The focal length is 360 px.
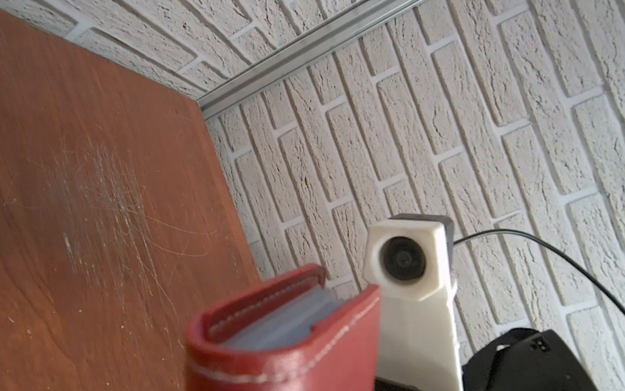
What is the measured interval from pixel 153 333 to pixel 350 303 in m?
0.319

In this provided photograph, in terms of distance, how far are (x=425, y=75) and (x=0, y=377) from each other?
621mm

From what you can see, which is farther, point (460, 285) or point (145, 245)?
point (460, 285)

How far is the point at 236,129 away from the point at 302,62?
16.5 cm

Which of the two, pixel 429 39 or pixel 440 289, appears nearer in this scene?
pixel 440 289

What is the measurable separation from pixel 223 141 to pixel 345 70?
0.821 feet

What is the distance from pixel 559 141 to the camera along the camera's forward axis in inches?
22.36

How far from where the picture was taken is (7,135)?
0.273 meters

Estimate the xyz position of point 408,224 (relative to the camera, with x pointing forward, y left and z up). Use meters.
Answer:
(0.167, -0.042, -0.013)

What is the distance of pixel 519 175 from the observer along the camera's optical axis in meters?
0.579

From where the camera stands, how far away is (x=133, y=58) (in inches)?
18.98

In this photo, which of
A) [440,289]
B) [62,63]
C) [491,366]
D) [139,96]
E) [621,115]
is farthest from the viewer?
[621,115]

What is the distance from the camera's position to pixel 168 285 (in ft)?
1.260

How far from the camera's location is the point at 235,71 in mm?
637

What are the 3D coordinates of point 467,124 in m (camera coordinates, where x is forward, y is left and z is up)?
(0.597, -0.238, 0.099)

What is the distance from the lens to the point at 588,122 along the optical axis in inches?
22.07

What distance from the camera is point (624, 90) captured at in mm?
551

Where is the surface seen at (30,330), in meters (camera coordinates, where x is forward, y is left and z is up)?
(0.231, 0.197, -0.088)

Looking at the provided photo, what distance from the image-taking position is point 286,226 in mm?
662

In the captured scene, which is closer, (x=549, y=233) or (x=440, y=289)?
(x=440, y=289)

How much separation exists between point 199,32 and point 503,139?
470mm

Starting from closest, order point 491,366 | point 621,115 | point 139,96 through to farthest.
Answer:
point 491,366 < point 139,96 < point 621,115

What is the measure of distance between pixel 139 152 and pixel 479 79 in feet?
1.656
